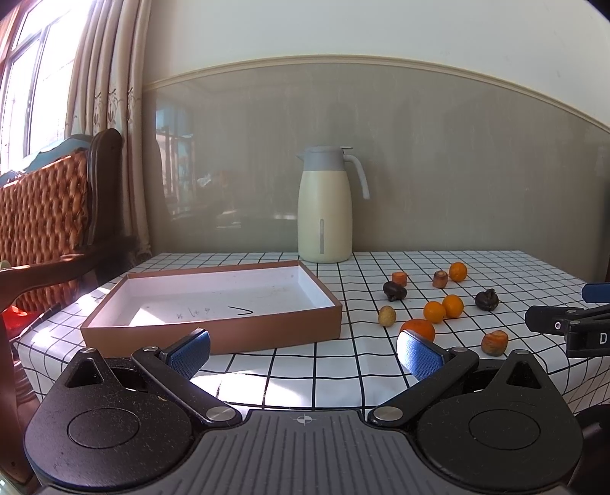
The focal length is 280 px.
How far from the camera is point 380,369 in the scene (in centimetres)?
28.3

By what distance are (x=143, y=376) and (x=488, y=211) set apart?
0.920 m

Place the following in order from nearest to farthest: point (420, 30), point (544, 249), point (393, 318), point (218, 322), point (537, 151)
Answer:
point (218, 322), point (393, 318), point (420, 30), point (537, 151), point (544, 249)

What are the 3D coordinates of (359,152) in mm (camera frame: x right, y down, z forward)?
(146, -298, 724)

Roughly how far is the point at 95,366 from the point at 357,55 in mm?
870

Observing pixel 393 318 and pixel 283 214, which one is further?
pixel 283 214

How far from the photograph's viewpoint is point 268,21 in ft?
2.081

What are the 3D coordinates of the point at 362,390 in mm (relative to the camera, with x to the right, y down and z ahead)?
(55, 123, 253)

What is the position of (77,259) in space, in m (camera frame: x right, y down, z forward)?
(-0.515, -0.009, 0.493)

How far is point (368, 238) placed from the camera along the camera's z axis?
78.2 cm

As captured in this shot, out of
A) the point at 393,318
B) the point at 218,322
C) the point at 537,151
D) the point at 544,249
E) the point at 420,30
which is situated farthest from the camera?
the point at 544,249

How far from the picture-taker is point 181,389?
0.226 ft

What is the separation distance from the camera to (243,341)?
317 mm

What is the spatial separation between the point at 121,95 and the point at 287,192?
63.2 centimetres

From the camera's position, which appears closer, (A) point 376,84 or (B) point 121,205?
(A) point 376,84

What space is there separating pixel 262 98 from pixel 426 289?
64.6 centimetres

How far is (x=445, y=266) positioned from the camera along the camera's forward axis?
0.617 m

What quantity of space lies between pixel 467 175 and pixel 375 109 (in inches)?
12.97

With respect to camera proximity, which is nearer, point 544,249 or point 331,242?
point 331,242

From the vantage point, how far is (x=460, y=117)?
670mm

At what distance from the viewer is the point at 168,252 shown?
2.721 feet

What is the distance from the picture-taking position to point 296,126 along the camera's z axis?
2.348 ft

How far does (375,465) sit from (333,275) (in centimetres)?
55.0
